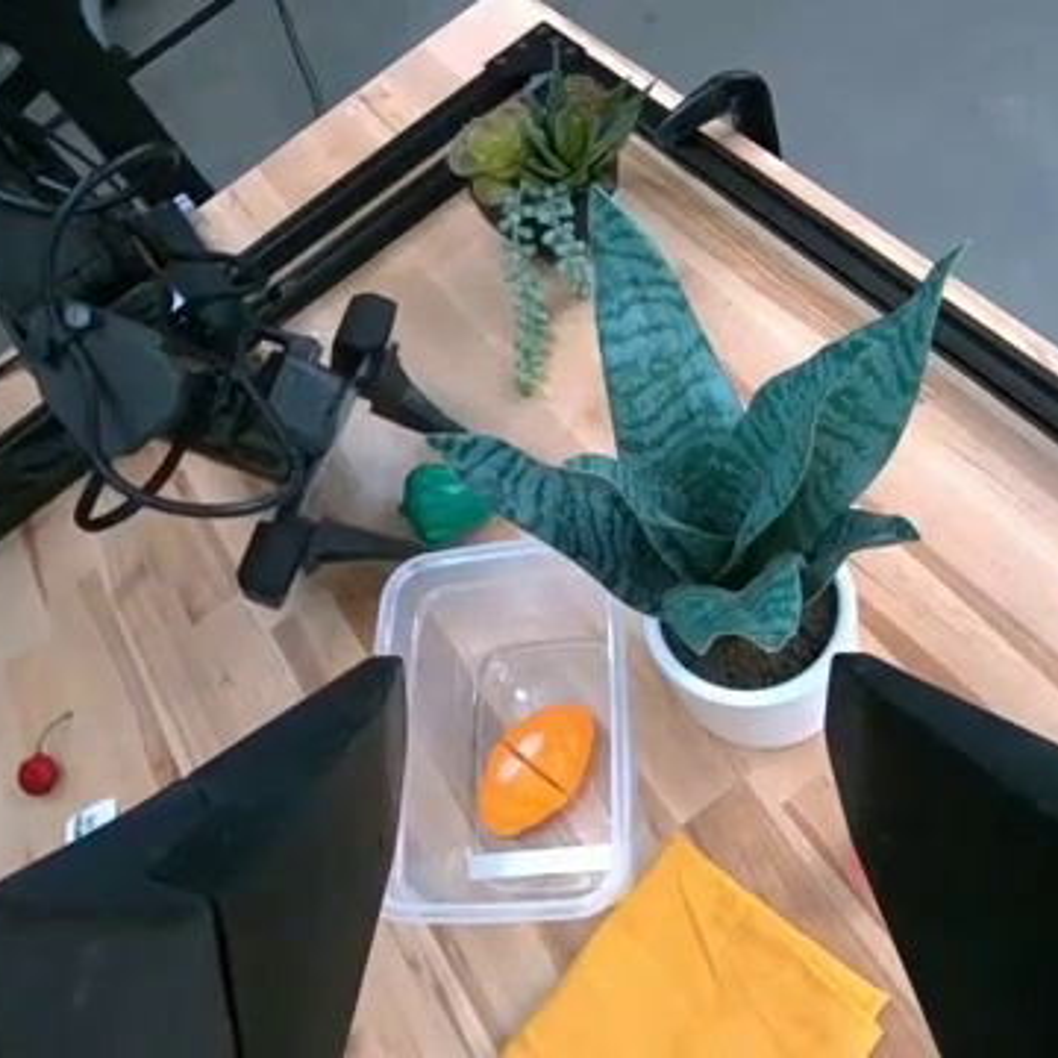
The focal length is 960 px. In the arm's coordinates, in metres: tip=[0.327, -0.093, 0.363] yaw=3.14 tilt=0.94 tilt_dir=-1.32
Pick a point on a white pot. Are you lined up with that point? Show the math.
White pot: pixel (765, 718)
Spot straight below the gripper: (839, 987)
Offset right in the image ≈ -0.013 m
Offset up in the image ≈ 0.106 m
Image right, in the arm's axes = (cos(yaw), sin(yaw)) = (cos(3.14), sin(3.14)) = (-1.000, 0.002)
Image up, in the arm's axes = (-sin(yaw), cos(yaw)) = (-0.002, -1.000)
Move = offset right × image right + offset up × image up = -0.013 × (-1.000, 0.002) + 0.106 × (-0.002, -1.000) = (0.013, -0.106) m
Goal = tip + move = (0.327, -0.093) + (0.013, -0.106) = (0.340, -0.199) m
Distance to move = √(0.013² + (-0.106)²) = 0.107 m
Lined up (within 0.02 m)? 0.107 ≥ 0.02, so no
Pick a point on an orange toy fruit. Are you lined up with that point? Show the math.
Orange toy fruit: pixel (530, 777)
Spot straight below the gripper: (839, 987)
Offset right in the image ≈ -0.131 m
Offset up in the image ≈ 0.096 m
Image right, in the arm's axes = (cos(yaw), sin(yaw)) = (cos(3.14), sin(3.14)) = (-1.000, 0.002)
Image up, in the arm's axes = (-sin(yaw), cos(yaw)) = (-0.002, -1.000)
Move = offset right × image right + offset up × image up = -0.131 × (-1.000, 0.002) + 0.096 × (-0.002, -1.000) = (0.131, -0.096) m
Goal = tip + move = (0.327, -0.093) + (0.131, -0.096) = (0.458, -0.189) m
Distance to move = √(0.131² + (-0.096)²) = 0.162 m
Lined up (within 0.02 m)? 0.162 ≥ 0.02, so no
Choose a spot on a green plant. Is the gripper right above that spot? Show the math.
Green plant: pixel (712, 524)
Spot straight below the gripper: (839, 987)
Offset right in the image ≈ -0.017 m
Offset up in the image ≈ 0.159 m
Image right, in the arm's axes = (cos(yaw), sin(yaw)) = (cos(3.14), sin(3.14)) = (-1.000, 0.002)
Image up, in the arm's axes = (-sin(yaw), cos(yaw)) = (-0.002, -1.000)
Move = offset right × image right + offset up × image up = -0.017 × (-1.000, 0.002) + 0.159 × (-0.002, -1.000) = (0.017, -0.159) m
Goal = tip + move = (0.327, -0.093) + (0.017, -0.159) = (0.344, -0.252) m
Distance to move = √(0.017² + (-0.159)²) = 0.160 m
Lined up (within 0.02 m)? 0.160 ≥ 0.02, so no
